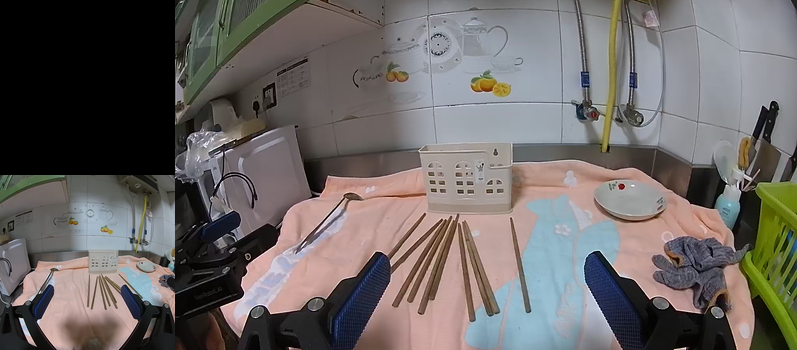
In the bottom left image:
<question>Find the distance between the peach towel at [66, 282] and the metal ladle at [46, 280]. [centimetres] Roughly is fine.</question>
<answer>11</answer>
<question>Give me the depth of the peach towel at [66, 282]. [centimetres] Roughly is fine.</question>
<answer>42</answer>
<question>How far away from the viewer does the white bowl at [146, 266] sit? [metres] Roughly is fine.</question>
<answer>0.58</answer>
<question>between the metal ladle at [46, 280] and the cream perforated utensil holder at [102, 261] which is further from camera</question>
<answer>cream perforated utensil holder</answer>
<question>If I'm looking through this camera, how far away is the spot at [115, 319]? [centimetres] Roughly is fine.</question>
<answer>22</answer>
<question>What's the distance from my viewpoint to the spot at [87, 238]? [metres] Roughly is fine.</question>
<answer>0.57</answer>
